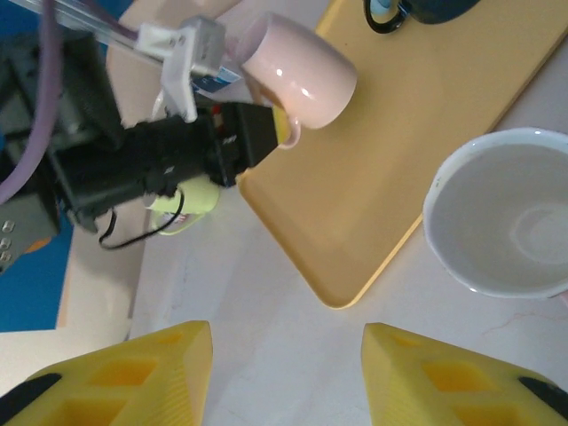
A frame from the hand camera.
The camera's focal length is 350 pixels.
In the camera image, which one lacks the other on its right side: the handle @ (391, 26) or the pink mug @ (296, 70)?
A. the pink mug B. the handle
B.
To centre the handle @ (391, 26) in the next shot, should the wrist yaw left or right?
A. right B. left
A.
